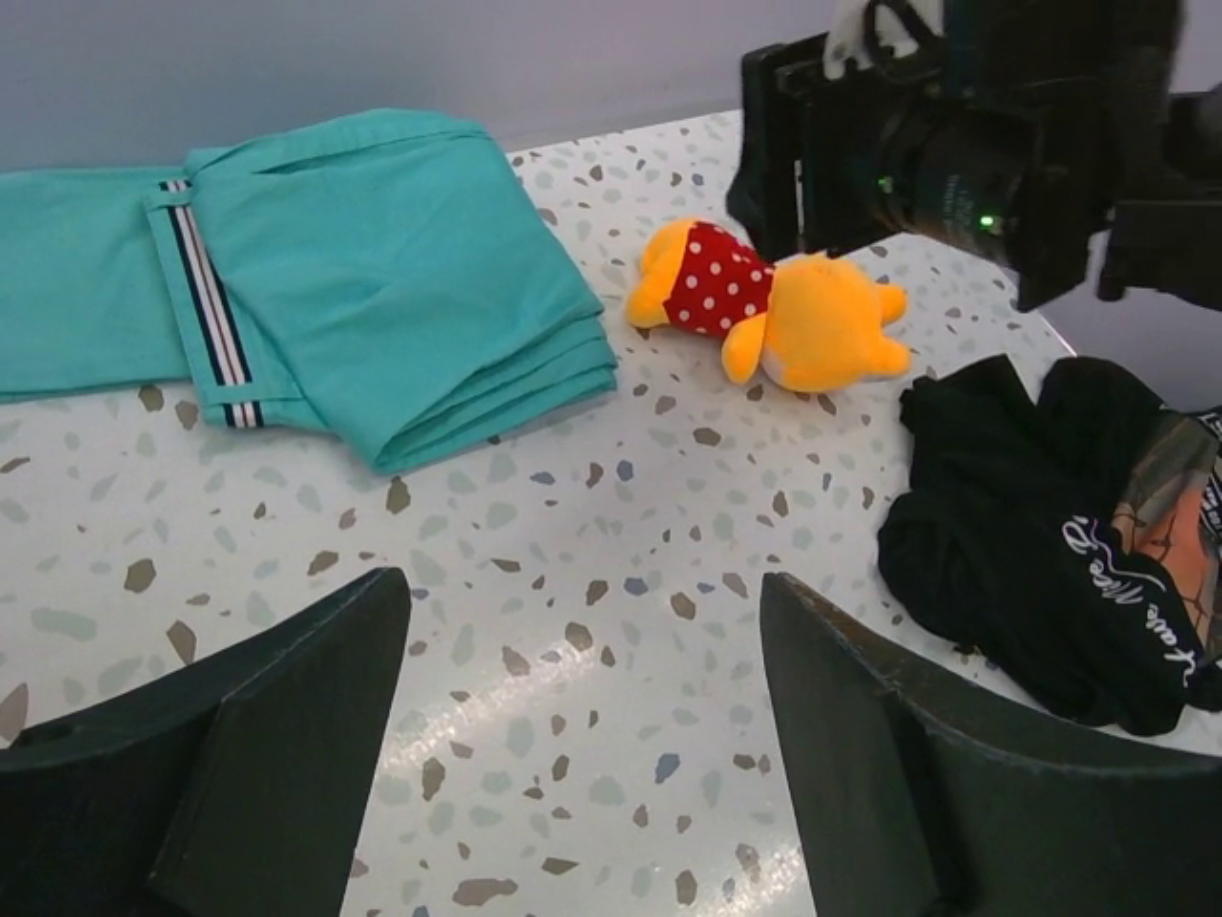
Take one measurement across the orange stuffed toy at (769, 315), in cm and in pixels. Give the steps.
True size ≈ 19.1 cm
Endpoints: (641, 281), (907, 352)
Size in pixels = √((907 - 641)² + (352 - 281)²) = 275 px
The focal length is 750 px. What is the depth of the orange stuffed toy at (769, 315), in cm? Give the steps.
Distance from the camera = focal length × true size / size in pixels = 750 × 19.1 / 275 = 52.1 cm
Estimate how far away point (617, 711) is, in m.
0.427
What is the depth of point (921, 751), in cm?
7.3
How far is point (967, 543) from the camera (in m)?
0.524
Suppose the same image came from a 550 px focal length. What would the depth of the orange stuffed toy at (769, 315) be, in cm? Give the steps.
Distance from the camera = focal length × true size / size in pixels = 550 × 19.1 / 275 = 38.2 cm
